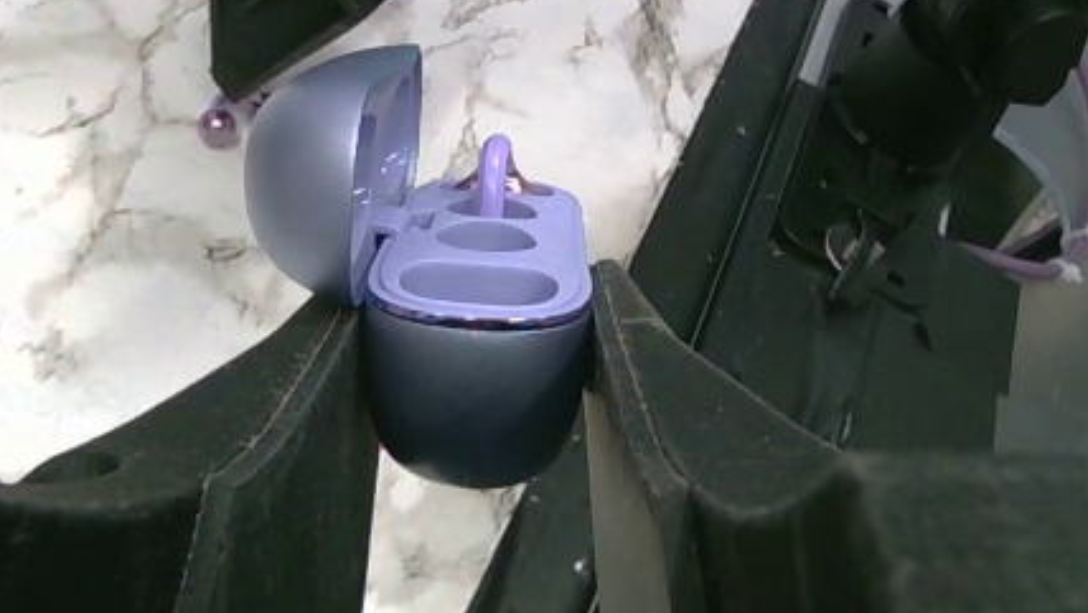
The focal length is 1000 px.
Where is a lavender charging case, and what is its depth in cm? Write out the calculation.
Location: (474, 298)
Opposite edges: (321, 65), (557, 448)
Size in the image = √((557 − 321)² + (448 − 65)²) = 450 px
Real size ≈ 5.3 cm
Distance = focal length × real size ÷ size in the image = 1000 × 5.3 ÷ 450 = 11.8 cm
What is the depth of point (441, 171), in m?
0.377
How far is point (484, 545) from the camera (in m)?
0.296
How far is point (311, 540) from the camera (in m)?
0.097
